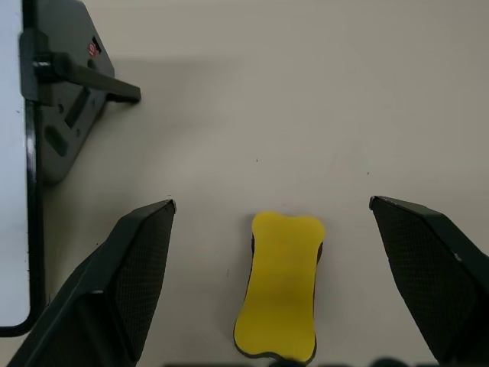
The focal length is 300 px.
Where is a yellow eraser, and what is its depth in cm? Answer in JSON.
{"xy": [280, 306], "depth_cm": 14.2}
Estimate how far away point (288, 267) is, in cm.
15.2
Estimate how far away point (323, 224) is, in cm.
17.3
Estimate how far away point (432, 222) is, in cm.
7.4
